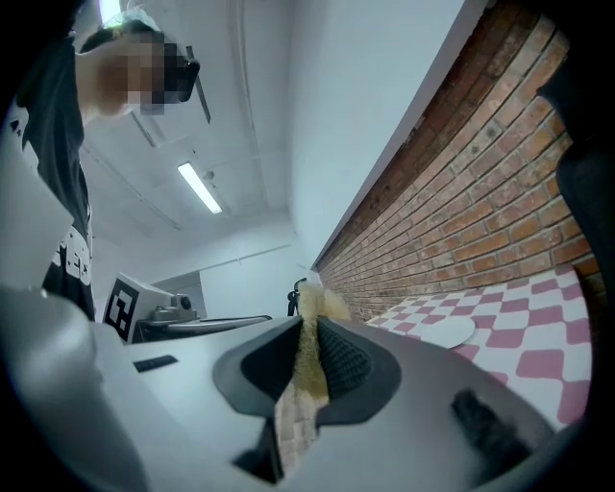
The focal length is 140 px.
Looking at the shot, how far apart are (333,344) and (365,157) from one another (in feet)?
2.584

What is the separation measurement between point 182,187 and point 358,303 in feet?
11.279

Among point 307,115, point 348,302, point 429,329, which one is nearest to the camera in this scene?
point 429,329

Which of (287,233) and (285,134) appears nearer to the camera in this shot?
(285,134)

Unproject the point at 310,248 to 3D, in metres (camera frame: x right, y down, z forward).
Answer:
(0.029, 0.020, 2.380)

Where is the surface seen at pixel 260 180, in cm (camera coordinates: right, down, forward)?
(-93.1, -129.6, 257.8)

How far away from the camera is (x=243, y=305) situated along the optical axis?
9.148ft

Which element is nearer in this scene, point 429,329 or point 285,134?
point 429,329

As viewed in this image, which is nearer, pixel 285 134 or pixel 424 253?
pixel 424 253

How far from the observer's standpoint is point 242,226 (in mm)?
3273

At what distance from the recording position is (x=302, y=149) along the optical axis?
1.406m

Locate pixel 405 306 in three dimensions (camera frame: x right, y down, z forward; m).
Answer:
(0.509, 0.313, 0.658)

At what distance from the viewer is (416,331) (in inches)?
15.03

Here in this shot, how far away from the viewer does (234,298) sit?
280.4cm

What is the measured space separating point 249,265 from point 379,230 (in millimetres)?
2836

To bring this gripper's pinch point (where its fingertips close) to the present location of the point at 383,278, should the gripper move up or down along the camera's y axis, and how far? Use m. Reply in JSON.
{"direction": "down", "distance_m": 0.174}

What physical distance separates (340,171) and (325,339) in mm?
991

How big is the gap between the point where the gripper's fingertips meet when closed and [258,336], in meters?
0.043

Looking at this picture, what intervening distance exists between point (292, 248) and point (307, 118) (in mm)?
2554

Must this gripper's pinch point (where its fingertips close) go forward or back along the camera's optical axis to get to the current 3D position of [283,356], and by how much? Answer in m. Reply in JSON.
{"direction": "back", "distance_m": 0.026}

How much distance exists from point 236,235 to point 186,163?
1980 millimetres

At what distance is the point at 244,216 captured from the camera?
334.9 centimetres

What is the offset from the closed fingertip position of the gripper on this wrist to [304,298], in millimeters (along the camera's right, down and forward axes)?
(3, -11, 10)

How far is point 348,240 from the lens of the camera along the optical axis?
1376mm

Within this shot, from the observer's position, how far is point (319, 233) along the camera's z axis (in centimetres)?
173.4

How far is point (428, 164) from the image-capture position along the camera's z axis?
456 mm

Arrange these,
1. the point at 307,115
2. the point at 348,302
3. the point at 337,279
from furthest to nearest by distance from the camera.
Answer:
1. the point at 337,279
2. the point at 348,302
3. the point at 307,115
